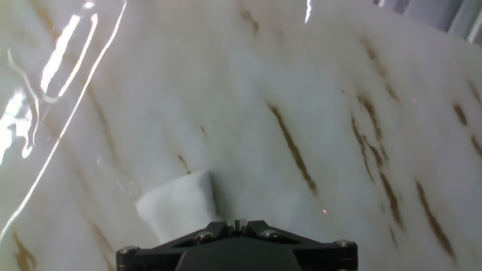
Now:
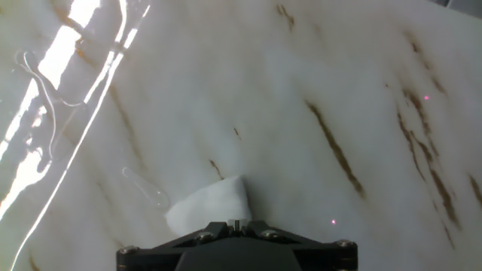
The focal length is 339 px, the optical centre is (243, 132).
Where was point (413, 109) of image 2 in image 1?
[367, 114]
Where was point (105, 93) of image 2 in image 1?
[84, 91]
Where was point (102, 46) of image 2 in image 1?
[81, 45]
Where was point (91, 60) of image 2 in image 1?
[70, 58]
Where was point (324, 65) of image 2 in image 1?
[286, 69]
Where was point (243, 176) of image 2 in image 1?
[209, 171]
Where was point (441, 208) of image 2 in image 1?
[387, 207]
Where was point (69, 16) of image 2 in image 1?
[49, 16]
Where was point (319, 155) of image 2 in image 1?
[278, 154]
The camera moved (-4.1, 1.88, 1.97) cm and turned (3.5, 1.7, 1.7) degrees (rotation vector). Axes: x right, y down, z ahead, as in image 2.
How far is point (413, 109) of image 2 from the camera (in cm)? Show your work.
Match in image 1: (367, 114)
Lens distortion: small
Without the rotation = (367, 114) rotated by (-3.5, -1.7, -1.7) degrees = (355, 131)
Parallax in x = 355 - 413 = -58 px
Pixels from centre = 355 - 243 = 112 px
Depth = (focal length * move right - pixels from centre * move ahead) / parallax = (339 * (-4.1) - 112 * 1.97) / (-58) = (-1389.9 - 220.64) / (-58) = -1610.54 / (-58) = 27.8 cm
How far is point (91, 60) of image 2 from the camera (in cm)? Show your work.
Match in image 1: (70, 58)
Lens distortion: small
Without the rotation = (70, 58) rotated by (-3.5, -1.7, -1.7) degrees = (57, 84)
Parallax in x = 57 - 91 = -34 px
Pixels from centre = 57 - 243 = -186 px
Depth = (focal length * move right - pixels from centre * move ahead) / parallax = (339 * (-4.1) - (-186) * 1.97) / (-34) = (-1389.9 - (-366.42)) / (-34) = -1023.48 / (-34) = 30.1 cm
